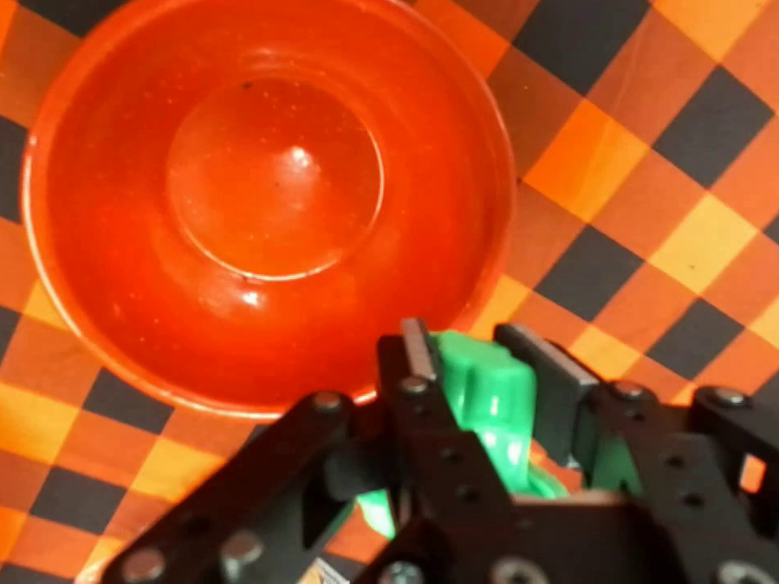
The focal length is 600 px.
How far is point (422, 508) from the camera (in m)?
0.092
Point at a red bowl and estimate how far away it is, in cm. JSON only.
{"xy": [268, 183], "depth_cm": 24.5}
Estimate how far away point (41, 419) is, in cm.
29.1
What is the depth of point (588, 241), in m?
0.275
